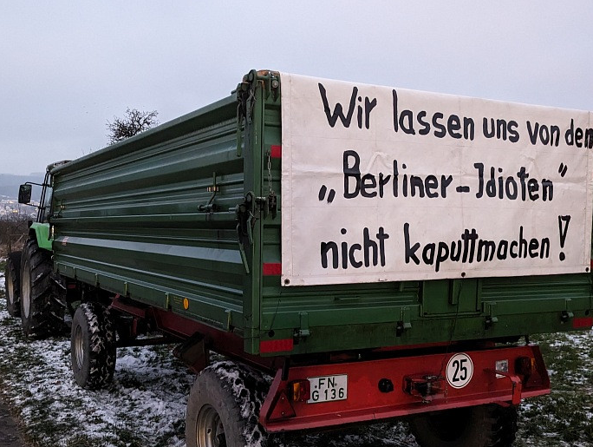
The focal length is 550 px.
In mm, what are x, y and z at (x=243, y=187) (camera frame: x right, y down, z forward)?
(-289, -193, 2950)

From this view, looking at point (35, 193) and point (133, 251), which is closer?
point (133, 251)

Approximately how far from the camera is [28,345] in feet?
25.8

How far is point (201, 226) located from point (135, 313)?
6.83 feet

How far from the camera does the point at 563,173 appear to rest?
376 centimetres

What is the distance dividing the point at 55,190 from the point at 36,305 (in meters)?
1.77

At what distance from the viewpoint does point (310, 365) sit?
3085 mm

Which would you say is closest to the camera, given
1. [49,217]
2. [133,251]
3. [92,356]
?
[133,251]

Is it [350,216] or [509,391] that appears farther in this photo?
[509,391]

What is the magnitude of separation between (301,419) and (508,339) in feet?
6.13

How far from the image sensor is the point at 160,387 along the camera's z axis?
5.94 m

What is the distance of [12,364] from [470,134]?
629 centimetres

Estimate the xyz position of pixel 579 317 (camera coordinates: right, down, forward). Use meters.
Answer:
(1.89, 0.64, 3.87)

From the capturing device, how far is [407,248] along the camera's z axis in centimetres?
323

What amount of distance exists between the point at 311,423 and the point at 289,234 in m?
1.05

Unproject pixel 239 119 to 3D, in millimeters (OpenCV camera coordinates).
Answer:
(-309, -552, 2969)

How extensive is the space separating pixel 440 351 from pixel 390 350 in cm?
36

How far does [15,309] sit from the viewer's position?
978 cm

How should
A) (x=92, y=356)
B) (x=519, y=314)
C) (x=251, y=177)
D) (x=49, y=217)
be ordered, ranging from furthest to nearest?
(x=49, y=217) > (x=92, y=356) > (x=519, y=314) > (x=251, y=177)

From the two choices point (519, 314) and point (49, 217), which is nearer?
point (519, 314)

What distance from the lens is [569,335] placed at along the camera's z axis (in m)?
8.27

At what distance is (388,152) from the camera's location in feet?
10.5

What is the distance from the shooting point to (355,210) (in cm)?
312
